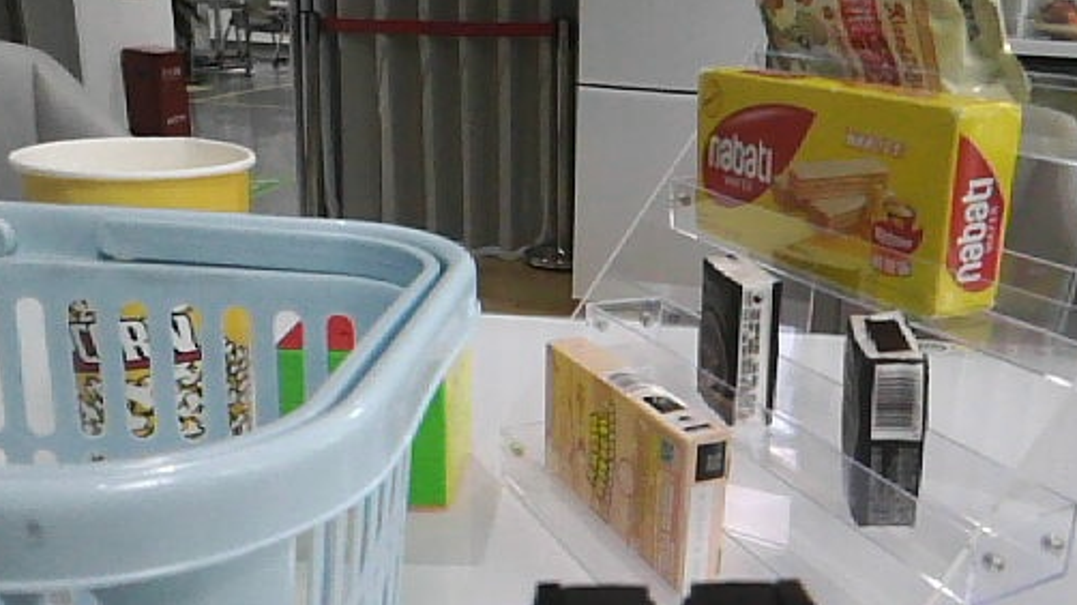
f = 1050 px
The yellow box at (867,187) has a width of 0.092 m.
